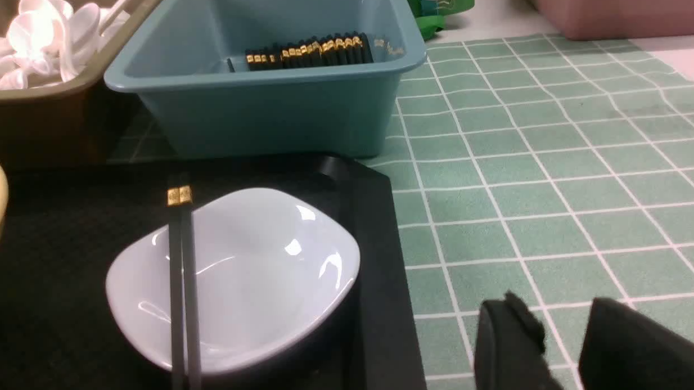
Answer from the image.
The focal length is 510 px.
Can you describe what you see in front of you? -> I see a white dish and a pair of black chopsticks with gold bands on a black tray, with a blue-grey bin of more black and gold sticks and a brown container of white spoons behind it, beside a green checked surface.
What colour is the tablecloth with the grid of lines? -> It is green with white lines.
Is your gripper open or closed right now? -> It looks slightly open, with a small gap between the dark fingertips.
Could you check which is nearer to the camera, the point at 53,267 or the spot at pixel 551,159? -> the point at 53,267
